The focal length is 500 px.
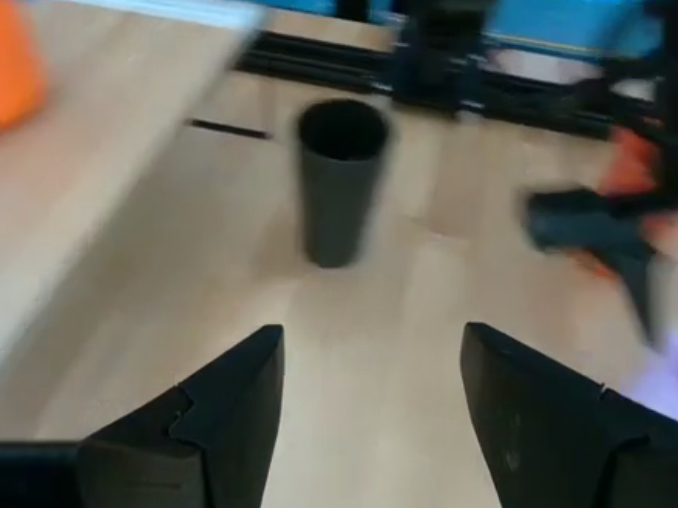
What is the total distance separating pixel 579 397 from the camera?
0.07 metres

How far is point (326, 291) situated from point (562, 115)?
1.273 ft

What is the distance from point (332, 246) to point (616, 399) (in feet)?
1.18

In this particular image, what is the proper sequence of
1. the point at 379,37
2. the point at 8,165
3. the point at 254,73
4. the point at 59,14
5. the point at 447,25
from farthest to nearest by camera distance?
1. the point at 379,37
2. the point at 254,73
3. the point at 447,25
4. the point at 59,14
5. the point at 8,165

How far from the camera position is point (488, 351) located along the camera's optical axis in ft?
0.29

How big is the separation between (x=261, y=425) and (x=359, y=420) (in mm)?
299

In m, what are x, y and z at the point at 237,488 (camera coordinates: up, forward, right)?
(-0.034, 0.071, -0.015)

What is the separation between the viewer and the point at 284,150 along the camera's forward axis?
1.841 ft

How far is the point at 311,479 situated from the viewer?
33.8cm

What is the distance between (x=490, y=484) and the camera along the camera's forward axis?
345 millimetres

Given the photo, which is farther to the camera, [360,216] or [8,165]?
[360,216]

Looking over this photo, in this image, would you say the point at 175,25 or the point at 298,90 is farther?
the point at 298,90

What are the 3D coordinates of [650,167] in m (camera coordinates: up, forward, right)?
(0.045, 0.266, 0.164)

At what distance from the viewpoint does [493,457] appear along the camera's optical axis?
0.09m

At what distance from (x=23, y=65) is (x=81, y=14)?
144 millimetres

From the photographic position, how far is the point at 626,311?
45.0 centimetres

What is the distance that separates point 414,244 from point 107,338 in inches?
11.17

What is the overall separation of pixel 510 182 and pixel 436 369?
0.25 m

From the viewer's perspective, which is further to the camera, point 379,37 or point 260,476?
point 379,37

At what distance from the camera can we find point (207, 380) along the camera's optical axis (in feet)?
0.25

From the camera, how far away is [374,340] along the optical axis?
1.349ft

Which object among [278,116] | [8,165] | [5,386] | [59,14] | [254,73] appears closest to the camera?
[8,165]

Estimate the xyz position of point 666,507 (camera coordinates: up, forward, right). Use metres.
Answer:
(-0.026, 0.050, 0.033)
